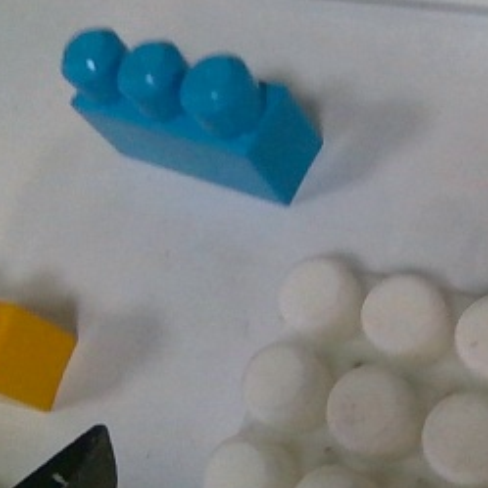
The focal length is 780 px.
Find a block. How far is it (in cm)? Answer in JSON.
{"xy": [202, 120], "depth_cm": 26.9}
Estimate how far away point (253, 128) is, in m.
0.28
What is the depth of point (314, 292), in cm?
25.4
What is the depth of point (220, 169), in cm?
30.2
